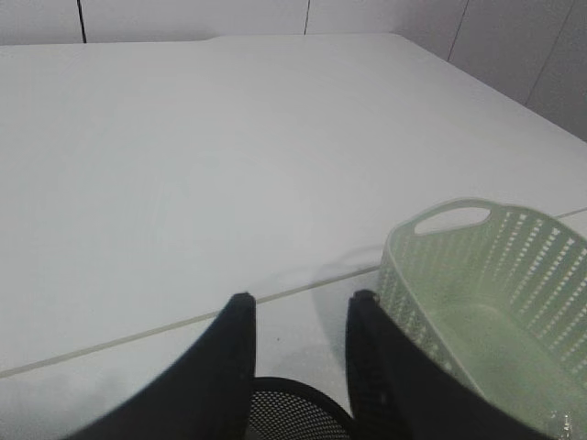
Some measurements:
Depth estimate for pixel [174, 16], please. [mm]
769 mm

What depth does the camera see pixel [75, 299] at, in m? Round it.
0.34 m

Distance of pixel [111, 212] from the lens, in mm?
416 mm

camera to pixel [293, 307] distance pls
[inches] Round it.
14 in

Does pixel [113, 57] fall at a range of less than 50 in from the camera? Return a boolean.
True

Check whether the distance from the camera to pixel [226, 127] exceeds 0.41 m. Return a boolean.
True

